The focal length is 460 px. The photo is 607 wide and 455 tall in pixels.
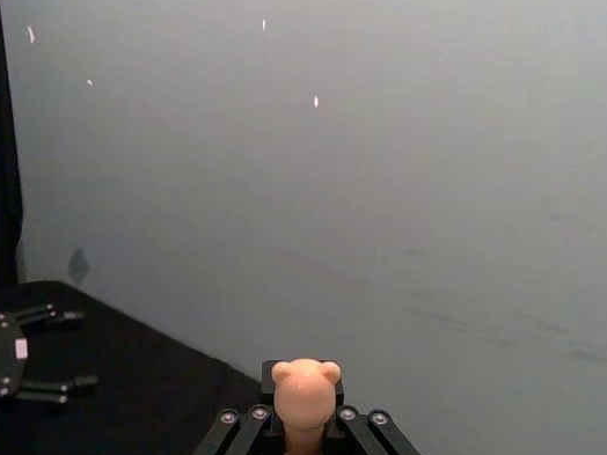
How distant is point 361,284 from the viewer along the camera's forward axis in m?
0.503

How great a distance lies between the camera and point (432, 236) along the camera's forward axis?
1.484 ft

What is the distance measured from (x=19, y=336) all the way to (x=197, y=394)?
23.9 cm

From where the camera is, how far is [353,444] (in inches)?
5.01

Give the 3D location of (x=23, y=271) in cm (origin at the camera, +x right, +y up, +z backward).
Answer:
(-60.4, -9.5, -94.7)

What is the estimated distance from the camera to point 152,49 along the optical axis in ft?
2.063

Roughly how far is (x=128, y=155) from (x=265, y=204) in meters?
0.275

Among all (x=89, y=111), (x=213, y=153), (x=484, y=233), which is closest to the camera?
(x=484, y=233)

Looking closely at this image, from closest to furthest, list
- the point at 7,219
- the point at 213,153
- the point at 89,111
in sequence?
the point at 213,153 → the point at 89,111 → the point at 7,219

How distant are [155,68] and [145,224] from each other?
230 millimetres

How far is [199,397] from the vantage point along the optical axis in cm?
54.8

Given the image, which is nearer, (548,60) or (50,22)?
(548,60)

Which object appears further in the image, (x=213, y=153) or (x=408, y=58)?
(x=213, y=153)

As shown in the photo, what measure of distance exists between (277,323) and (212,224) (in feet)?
0.524

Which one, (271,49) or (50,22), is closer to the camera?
(271,49)

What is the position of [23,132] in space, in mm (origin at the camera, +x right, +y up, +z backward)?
(-547, 186, -858)

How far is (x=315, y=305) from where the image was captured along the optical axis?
1.770ft

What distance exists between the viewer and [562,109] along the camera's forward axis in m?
0.377

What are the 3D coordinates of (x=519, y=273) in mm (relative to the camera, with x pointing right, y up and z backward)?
(191, -41, -414)

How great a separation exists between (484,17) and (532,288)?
9.40 inches

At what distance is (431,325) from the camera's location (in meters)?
0.466

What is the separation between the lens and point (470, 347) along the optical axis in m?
0.448

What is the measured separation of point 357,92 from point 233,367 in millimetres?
399
